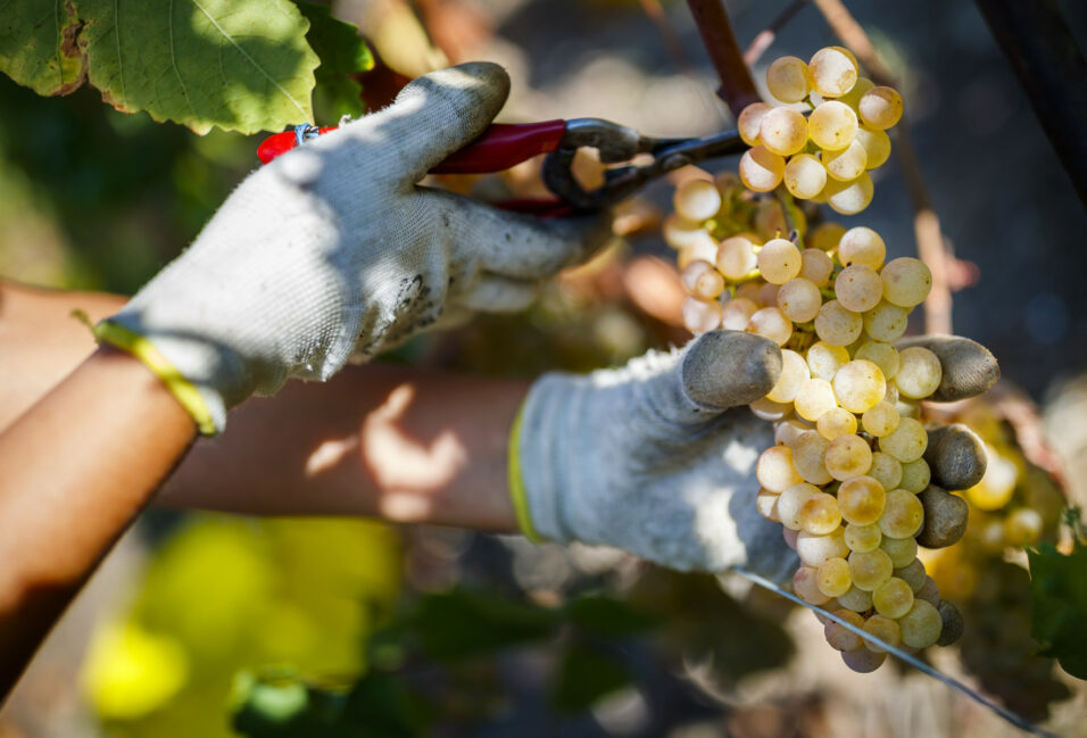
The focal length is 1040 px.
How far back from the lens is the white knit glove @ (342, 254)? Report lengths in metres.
0.37 metres

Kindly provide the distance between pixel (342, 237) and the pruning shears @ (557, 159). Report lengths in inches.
4 inches

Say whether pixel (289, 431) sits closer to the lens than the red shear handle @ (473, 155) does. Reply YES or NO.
NO

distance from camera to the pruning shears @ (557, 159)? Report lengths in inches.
17 inches

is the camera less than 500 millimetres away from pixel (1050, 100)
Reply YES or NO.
YES

